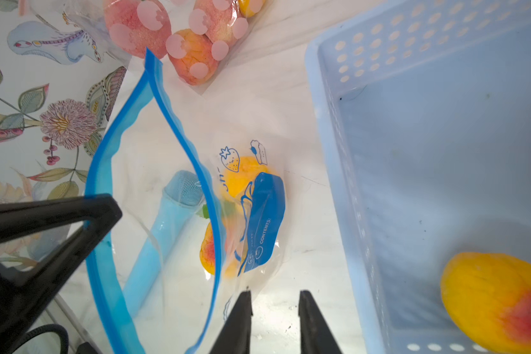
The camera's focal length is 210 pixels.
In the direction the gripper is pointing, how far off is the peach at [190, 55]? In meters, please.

About 0.249 meters.

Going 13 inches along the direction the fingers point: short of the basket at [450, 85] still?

no

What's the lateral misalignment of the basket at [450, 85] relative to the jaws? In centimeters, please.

My estimate is 16.4 centimeters right.

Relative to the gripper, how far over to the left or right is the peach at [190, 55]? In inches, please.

It's 4.3 inches left.

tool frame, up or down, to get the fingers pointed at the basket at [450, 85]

The gripper should go up.

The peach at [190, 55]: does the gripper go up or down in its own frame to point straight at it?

The gripper should go up.

